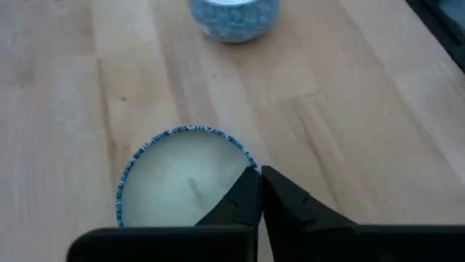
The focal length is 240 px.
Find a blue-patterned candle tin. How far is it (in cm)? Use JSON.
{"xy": [236, 22], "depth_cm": 14.6}
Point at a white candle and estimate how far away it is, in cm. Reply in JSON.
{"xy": [186, 171], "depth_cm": 12.1}
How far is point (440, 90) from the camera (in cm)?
14.5
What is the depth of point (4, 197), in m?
0.141
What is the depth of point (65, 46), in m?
0.181
